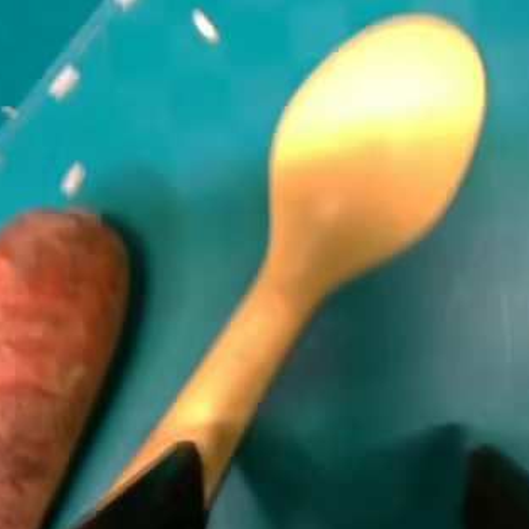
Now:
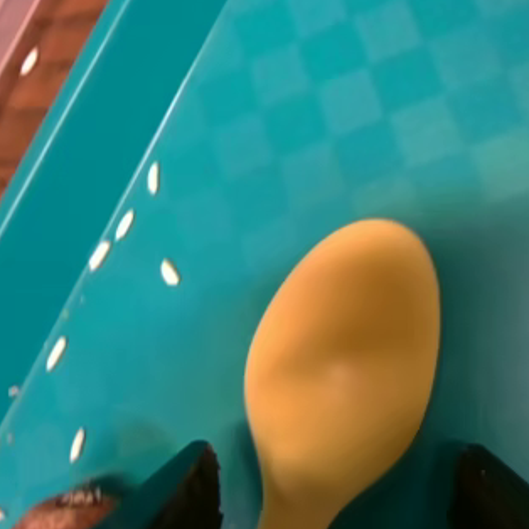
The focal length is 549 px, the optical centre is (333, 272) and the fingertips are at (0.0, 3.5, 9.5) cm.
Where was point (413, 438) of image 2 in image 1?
[421, 236]
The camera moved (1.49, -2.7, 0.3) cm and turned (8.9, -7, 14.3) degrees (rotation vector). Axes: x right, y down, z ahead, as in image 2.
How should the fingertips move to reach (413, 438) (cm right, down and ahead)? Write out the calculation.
Same point in image 1: (421, 236)
Lens distortion: small
With the camera's turn undone = (421, 236) rotated by (-8.9, 7, -14.3) degrees = (489, 291)
Parallax in y = 291 - 438 = -147 px
Pixels from centre = 291 - 272 = 19 px
Depth = (focal length * move down - pixels from centre * move ahead) / parallax = (549 * (-2.7) - 19 * 0.3) / (-147) = (-1482.3 - 5.7) / (-147) = -1488 / (-147) = 10.1 cm
Right of the camera = (x - centre x) * depth / focal length = (413 - 333) * 10.1 / 549 = 1.5 cm
Down from the camera = (y - centre y) * depth / focal length = (438 - 272) * 10.1 / 549 = 3.1 cm
Offset = (right, down, depth) - fingertips = (1.5, 3.1, 10.1) - (0.0, 3.5, 9.5) = (1.5, -0.4, 0.6) cm
Between the fingers? maybe
